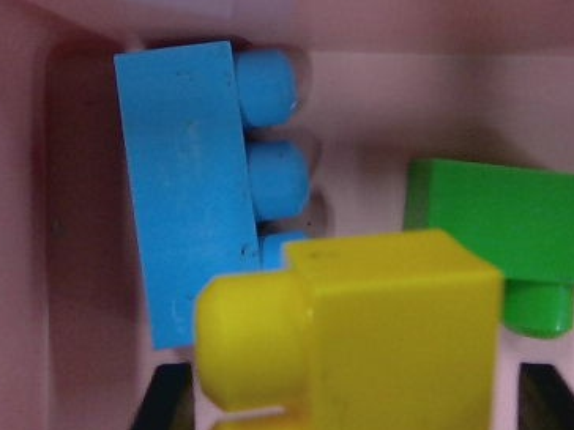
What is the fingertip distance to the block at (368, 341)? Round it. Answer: 1 in
